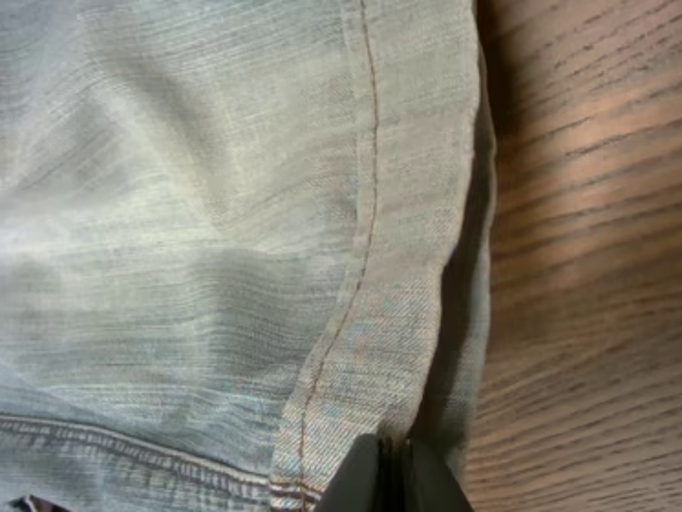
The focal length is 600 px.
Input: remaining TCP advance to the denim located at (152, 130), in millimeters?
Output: 148
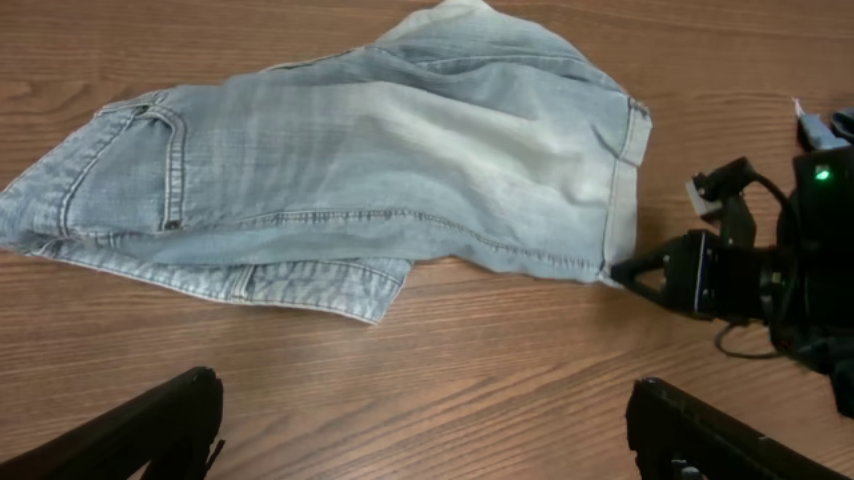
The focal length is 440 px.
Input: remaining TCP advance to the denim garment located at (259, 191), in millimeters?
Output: 221
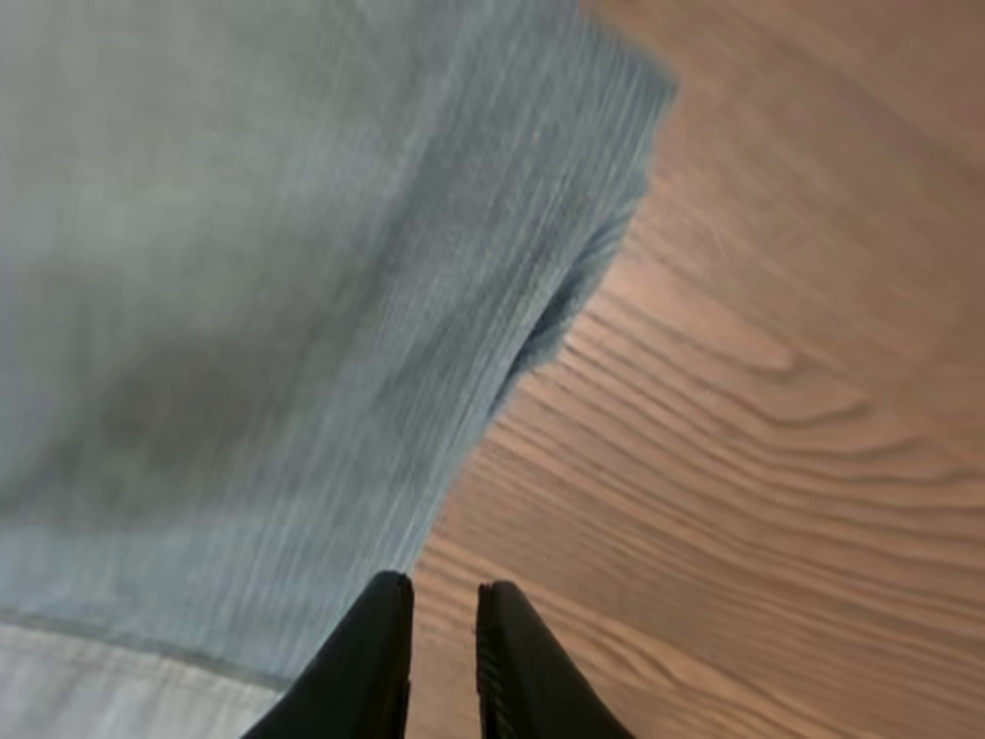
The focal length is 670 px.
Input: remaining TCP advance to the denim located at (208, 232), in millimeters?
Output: 132
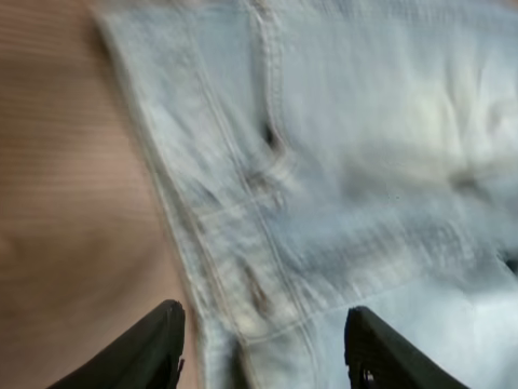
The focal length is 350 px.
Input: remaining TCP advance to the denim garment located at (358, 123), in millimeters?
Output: 203
